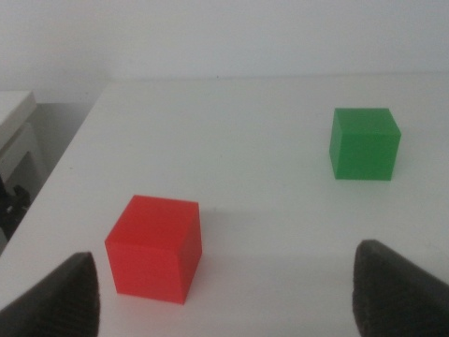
**If a horizontal line swept down the image from its top edge, which would it touch first, the green cube located at (367, 134) or the red cube located at (154, 237)?
[A] the red cube
[B] the green cube**
B

**Measuring each object's horizontal distance from the right edge of the image, which is farther, the green cube located at (367, 134) or the red cube located at (154, 237)?
[A] the green cube
[B] the red cube**
B

**Taking x as the pixel column, increasing rightward, which object would argmin over x return: the red cube located at (154, 237) or the green cube located at (367, 134)?
[A] the red cube
[B] the green cube**
A

